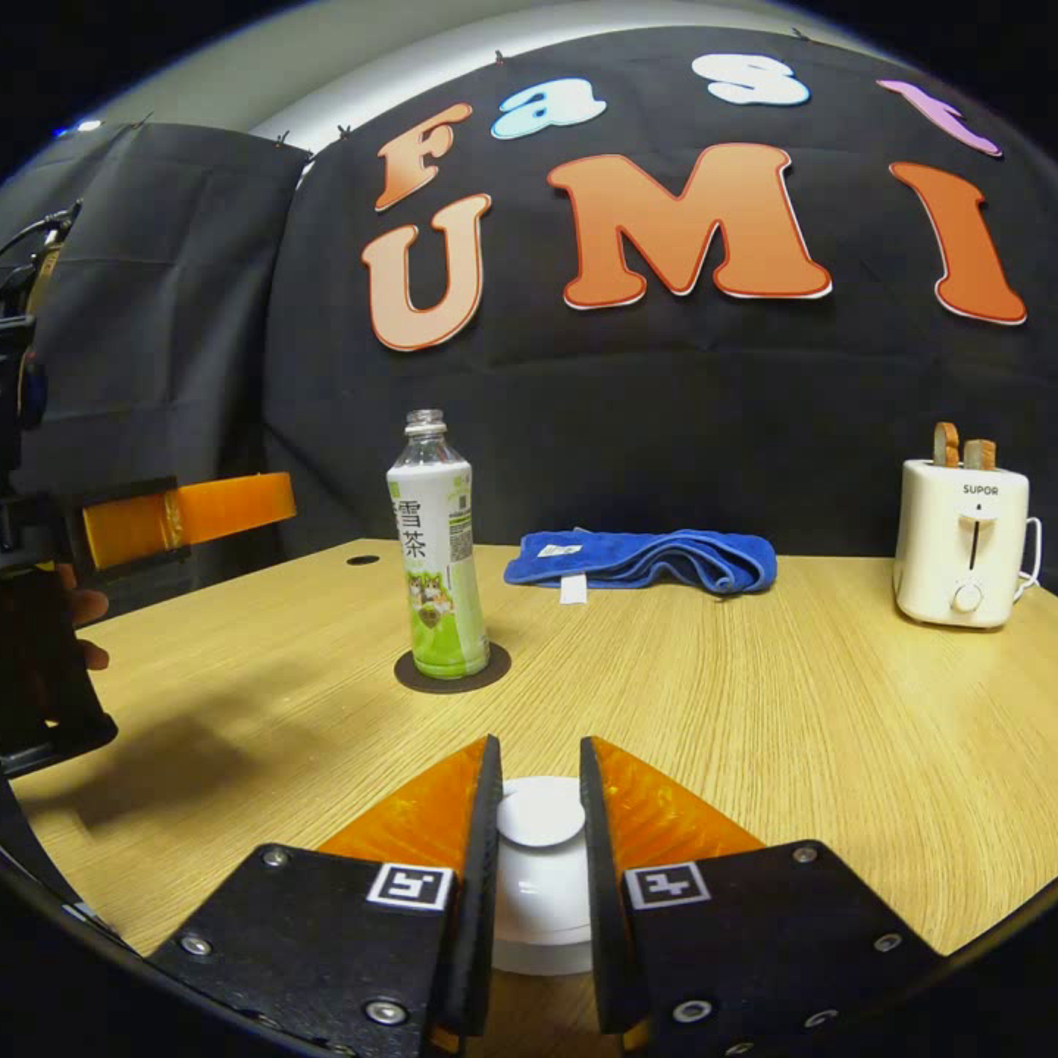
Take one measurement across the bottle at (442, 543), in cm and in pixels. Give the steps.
Physical span ~ 5.2 cm
Opposite edges: (399, 548), (473, 540)
Apparent span = sqrt((473 - 399)**2 + (548 - 540)**2) = 74 px
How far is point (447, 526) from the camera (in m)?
0.31
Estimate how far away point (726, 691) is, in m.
0.29
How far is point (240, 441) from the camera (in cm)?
87.0
